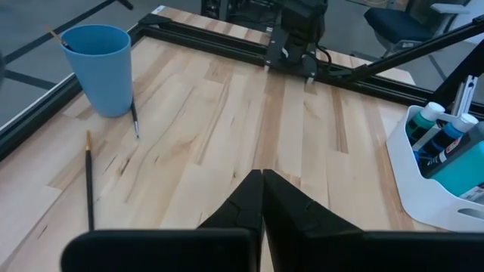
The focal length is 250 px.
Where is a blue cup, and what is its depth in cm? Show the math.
Position in the image: (101, 79)
Edge pixels: (95, 25), (99, 113)
Size in pixels = √((99 - 95)² + (113 - 25)²) = 88 px
Actual size ≈ 12.8 cm
Depth = focal length · actual size / size in pixels = 250 · 12.8 / 88 = 36.4 cm
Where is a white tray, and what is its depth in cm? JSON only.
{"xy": [434, 207], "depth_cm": 33.9}
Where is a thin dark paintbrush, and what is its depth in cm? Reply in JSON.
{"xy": [88, 133], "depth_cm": 37.1}
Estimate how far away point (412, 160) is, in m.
0.381
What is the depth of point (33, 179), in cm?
30.9
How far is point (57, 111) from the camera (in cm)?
38.6
